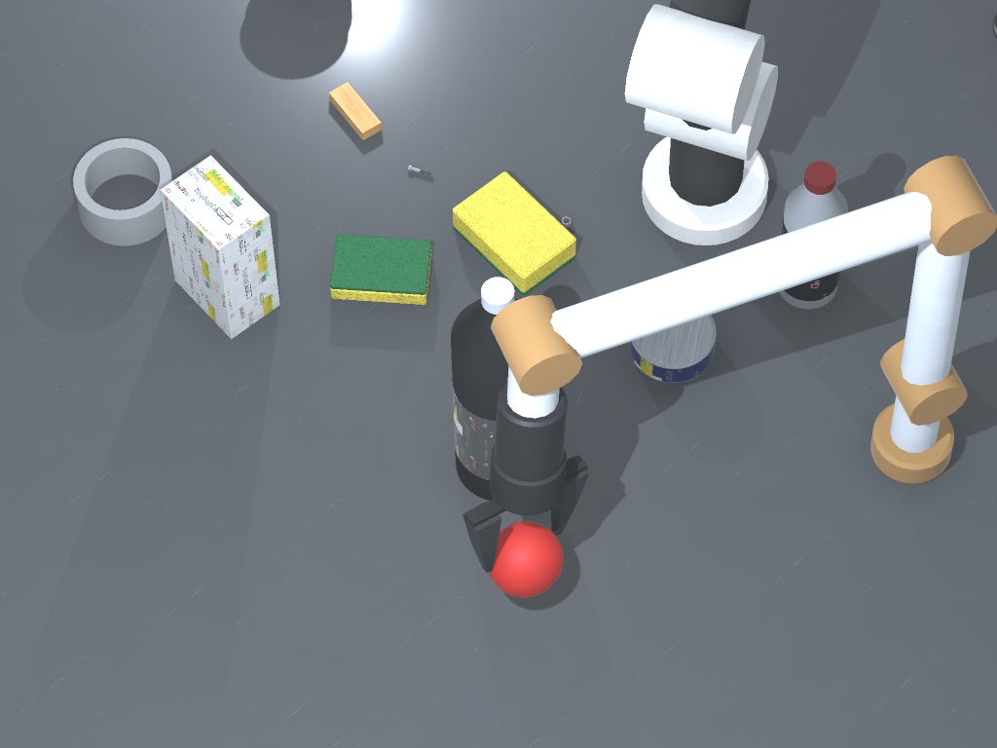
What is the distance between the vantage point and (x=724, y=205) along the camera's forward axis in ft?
11.605

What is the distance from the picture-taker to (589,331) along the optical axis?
304.4 centimetres

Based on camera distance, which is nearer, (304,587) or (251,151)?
(304,587)

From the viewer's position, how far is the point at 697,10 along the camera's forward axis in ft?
10.811

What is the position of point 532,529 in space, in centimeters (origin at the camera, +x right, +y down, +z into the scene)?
(3.1, 14.4, 326.1)

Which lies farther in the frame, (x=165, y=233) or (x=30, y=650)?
(x=165, y=233)

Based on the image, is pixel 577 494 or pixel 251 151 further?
pixel 251 151

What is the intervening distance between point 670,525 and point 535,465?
289 mm

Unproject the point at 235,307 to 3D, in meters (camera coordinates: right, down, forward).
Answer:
(-0.259, -0.066, 3.461)

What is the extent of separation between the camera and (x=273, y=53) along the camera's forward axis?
12.083 ft

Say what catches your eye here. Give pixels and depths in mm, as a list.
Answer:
- sponge (514, 233): 3522 mm

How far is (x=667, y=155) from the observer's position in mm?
3569

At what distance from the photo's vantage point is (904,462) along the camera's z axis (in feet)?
11.098

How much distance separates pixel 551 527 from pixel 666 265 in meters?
0.376

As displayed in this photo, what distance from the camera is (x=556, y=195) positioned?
358.7 centimetres

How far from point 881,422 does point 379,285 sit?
1.695ft

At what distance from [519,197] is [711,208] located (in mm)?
193

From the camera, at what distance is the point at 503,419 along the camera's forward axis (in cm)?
311.3
